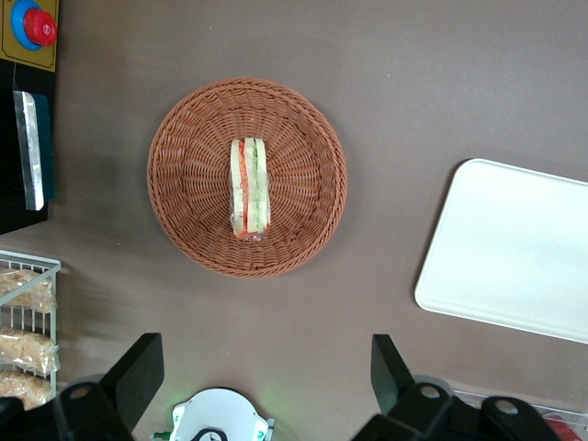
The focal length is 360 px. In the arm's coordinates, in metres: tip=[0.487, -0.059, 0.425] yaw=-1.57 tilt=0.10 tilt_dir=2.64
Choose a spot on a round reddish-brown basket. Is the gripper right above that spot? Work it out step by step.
Round reddish-brown basket: pixel (227, 110)
Going straight down, the gripper lands at: (300, 192)
Error right in the image ≈ -0.108 m
Error up in the image ≈ 0.123 m
Image right, in the arm's axes = (cos(yaw), sin(yaw)) = (cos(-1.57), sin(-1.57)) = (0.001, -1.000)
Image up, in the arm's axes = (-sin(yaw), cos(yaw)) = (1.000, 0.001)
Move = error right * image right + error up * image up = -0.108 * (0.001, -1.000) + 0.123 * (1.000, 0.001) = (0.123, 0.108) m
Target = tip + move = (0.487, -0.059) + (0.123, 0.108) = (0.610, 0.049) m
Distance to move = sqrt(0.123^2 + 0.108^2) = 0.164 m
Lined up (within 0.02 m)? 0.164 >= 0.02, so no
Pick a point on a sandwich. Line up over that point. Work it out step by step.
Sandwich: pixel (252, 220)
Going straight down, the gripper lands at: (300, 192)
Error right in the image ≈ -0.060 m
Error up in the image ≈ -0.019 m
Image right, in the arm's axes = (cos(yaw), sin(yaw)) = (cos(-1.57), sin(-1.57)) = (0.001, -1.000)
Image up, in the arm's axes = (-sin(yaw), cos(yaw)) = (1.000, 0.001)
Move = error right * image right + error up * image up = -0.060 * (0.001, -1.000) + (-0.019) * (1.000, 0.001) = (-0.019, 0.060) m
Target = tip + move = (0.487, -0.059) + (-0.019, 0.060) = (0.468, 0.001) m
Distance to move = sqrt((-0.019)^2 + 0.060^2) = 0.063 m
Lined up before the move (within 0.02 m)? 0.063 >= 0.02, so no
